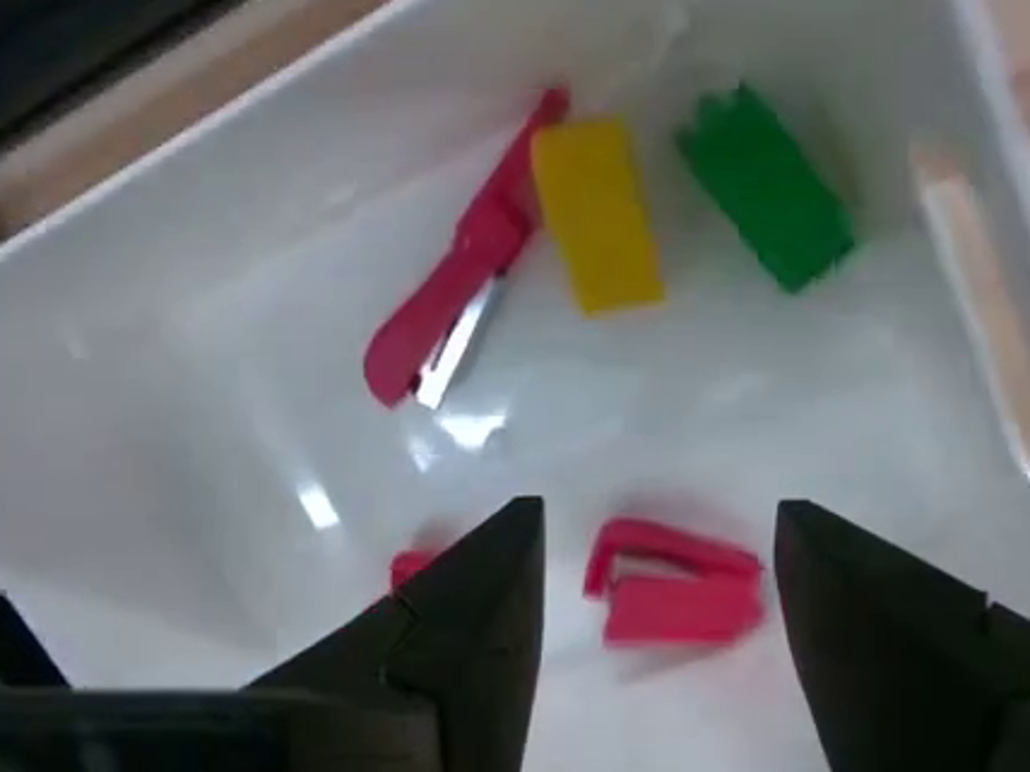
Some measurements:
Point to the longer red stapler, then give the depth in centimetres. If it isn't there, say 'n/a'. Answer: (456,287), 16.7cm
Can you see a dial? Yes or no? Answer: no
